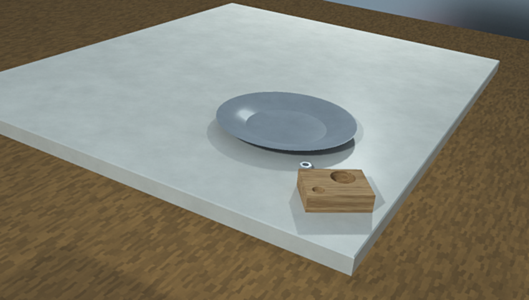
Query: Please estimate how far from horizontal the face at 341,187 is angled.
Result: approx. 0°
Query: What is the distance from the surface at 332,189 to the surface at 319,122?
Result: approx. 27 centimeters
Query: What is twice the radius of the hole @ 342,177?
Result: approx. 4 centimeters
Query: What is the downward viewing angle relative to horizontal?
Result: approx. 27°
